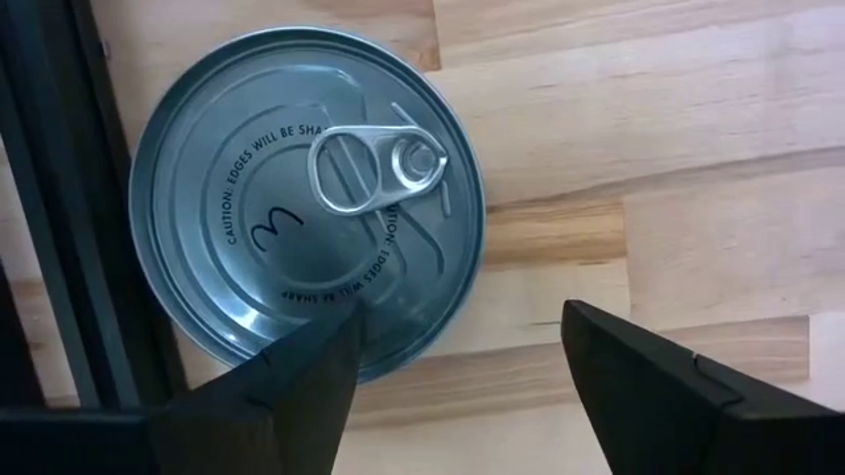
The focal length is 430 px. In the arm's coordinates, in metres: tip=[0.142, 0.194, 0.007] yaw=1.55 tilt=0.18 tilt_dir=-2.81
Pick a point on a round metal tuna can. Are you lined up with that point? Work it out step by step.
Round metal tuna can: pixel (306, 197)
Spot straight below the gripper: (465, 307)
Gap right in the picture ≈ -0.041 m
Gap up in the picture ≈ 0.030 m
Picture right, in the arm's axes = (cos(yaw), sin(yaw)) = (cos(1.55), sin(1.55)) = (0.021, 1.000)
Picture up, in the arm's axes = (-sin(yaw), cos(yaw)) = (-1.000, 0.021)
Move = gap right × picture right + gap up × picture up = -0.041 × (0.021, 1.000) + 0.030 × (-1.000, 0.021) = (-0.031, -0.040) m
Target = tip + move = (0.142, 0.194) + (-0.031, -0.040) = (0.111, 0.154) m
Distance to move = √((-0.031)² + (-0.040)²) = 0.051 m
Lined up (within 0.02 m)? 0.051 ≥ 0.02, so no
